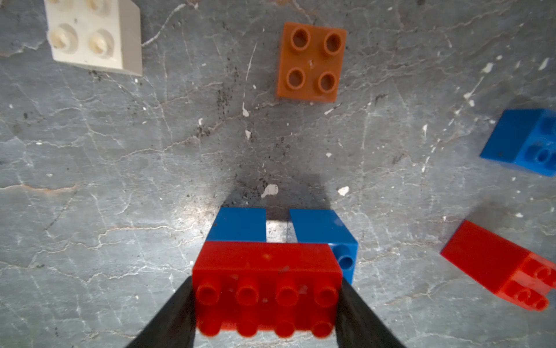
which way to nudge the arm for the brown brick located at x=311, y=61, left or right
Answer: right
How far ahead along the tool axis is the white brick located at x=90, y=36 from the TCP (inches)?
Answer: approximately 1.7in
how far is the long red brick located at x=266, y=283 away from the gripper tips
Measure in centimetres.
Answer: approximately 1.5cm
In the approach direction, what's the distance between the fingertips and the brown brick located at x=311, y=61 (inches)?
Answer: approximately 2.0in
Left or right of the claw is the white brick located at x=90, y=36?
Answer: left
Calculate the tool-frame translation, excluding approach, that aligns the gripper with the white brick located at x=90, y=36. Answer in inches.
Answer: left 3.3in / up 4.0in
